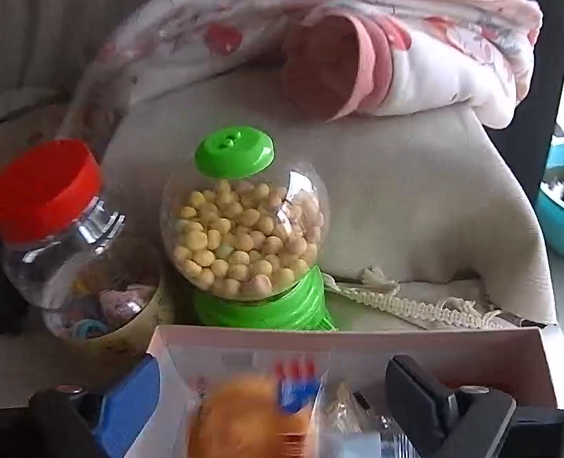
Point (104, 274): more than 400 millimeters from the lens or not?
nope
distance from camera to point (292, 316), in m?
~0.263 meters
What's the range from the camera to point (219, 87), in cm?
~32.9 centimeters
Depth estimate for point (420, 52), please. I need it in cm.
~26.4 centimeters
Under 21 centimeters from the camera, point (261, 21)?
nope
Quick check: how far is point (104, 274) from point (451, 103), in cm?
~22.4 centimeters
